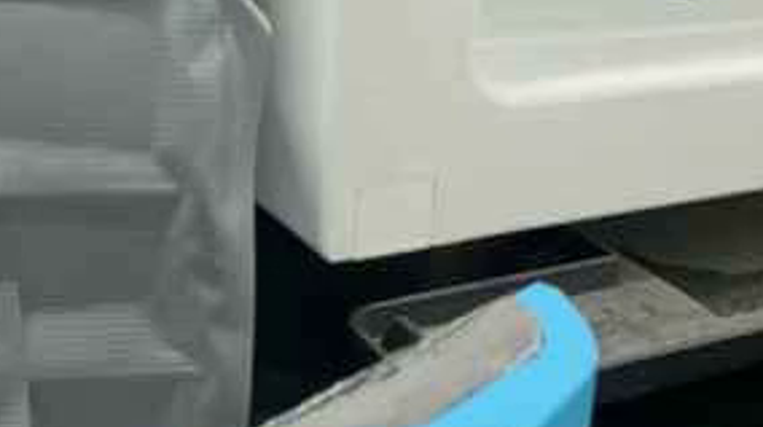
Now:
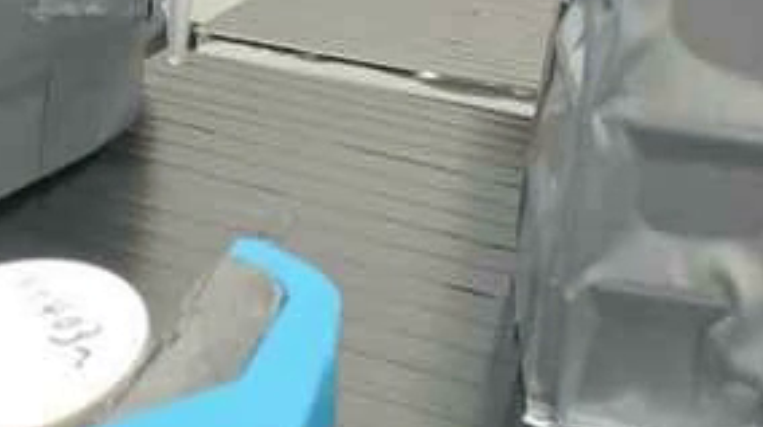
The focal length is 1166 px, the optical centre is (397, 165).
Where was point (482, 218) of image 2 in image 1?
out of view
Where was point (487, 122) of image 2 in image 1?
out of view
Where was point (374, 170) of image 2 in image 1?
out of view
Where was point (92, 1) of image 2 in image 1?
out of view
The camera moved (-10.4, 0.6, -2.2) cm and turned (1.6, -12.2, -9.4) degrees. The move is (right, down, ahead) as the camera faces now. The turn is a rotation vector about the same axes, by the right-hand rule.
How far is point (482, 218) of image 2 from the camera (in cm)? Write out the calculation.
Match in image 1: out of view, so can't triangulate
Depth ≈ 35.8 cm
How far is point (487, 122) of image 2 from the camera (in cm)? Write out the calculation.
Match in image 1: out of view, so can't triangulate
Depth ≈ 45.0 cm
